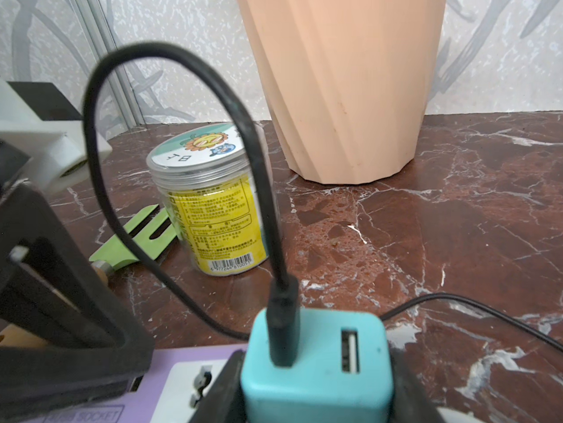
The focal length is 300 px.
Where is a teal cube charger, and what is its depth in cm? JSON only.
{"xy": [318, 405], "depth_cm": 7.3}
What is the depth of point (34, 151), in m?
0.139
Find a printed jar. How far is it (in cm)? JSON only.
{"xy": [196, 164], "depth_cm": 18.7}
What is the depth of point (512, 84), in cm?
44.5
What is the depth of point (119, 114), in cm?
64.5
